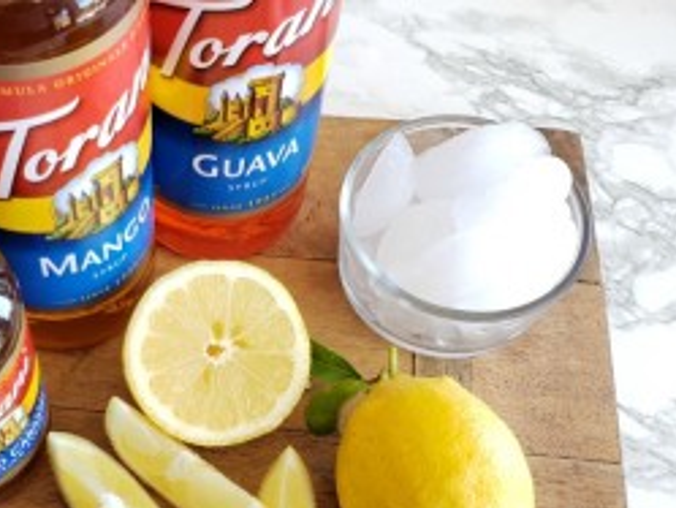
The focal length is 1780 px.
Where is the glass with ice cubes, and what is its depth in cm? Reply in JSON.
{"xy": [460, 232], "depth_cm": 58.0}
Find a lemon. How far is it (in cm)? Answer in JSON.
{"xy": [433, 482], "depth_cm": 52.6}
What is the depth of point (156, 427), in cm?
58.1
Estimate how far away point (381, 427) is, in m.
0.545
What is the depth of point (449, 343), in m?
0.607
